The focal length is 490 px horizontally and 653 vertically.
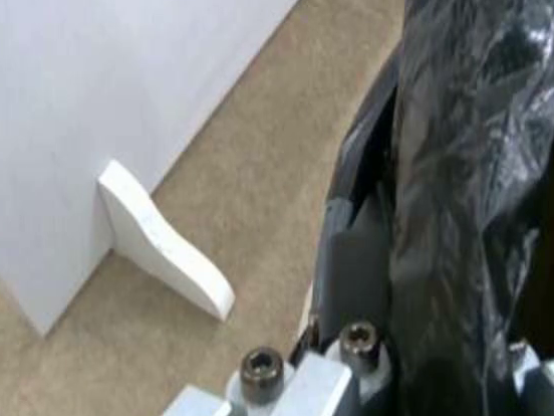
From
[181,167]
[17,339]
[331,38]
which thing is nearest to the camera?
[17,339]

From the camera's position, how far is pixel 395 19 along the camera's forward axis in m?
0.78

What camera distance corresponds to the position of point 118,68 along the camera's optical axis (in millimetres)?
480

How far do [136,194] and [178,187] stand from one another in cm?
11.2

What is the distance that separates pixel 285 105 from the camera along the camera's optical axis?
2.263 feet

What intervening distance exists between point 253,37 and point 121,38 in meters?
0.24

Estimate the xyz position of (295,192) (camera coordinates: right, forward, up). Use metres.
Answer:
(0.026, 0.628, 0.015)

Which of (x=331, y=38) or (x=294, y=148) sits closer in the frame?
(x=294, y=148)

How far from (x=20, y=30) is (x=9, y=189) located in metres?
0.10

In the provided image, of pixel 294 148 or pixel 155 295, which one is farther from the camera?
pixel 294 148

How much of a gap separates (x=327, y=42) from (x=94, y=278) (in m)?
0.41

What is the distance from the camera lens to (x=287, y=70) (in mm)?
716

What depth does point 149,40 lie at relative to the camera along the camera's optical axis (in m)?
0.50

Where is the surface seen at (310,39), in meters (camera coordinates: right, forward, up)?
(0.053, 0.747, 0.190)

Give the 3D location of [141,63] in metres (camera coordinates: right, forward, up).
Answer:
(-0.129, 0.504, 0.105)

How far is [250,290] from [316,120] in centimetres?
21.3

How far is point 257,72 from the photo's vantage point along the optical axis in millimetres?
712

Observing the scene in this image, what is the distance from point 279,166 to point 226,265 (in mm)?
126

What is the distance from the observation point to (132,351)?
53.8 cm

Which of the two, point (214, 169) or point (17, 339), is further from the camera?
point (214, 169)

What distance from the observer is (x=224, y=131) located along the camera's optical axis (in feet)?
2.18

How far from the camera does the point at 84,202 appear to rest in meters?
0.50

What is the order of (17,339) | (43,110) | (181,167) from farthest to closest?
(181,167) → (17,339) → (43,110)
